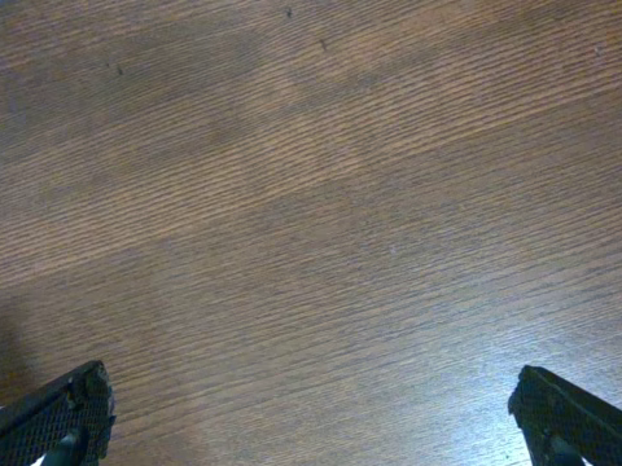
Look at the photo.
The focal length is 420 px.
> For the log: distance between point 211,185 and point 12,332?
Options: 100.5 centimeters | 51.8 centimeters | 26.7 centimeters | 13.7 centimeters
13.7 centimeters
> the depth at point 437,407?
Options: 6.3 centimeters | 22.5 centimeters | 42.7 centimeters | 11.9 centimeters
22.5 centimeters
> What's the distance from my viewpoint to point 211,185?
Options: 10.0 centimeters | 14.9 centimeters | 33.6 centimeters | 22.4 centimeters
22.4 centimeters
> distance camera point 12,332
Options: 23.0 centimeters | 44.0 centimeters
23.0 centimeters
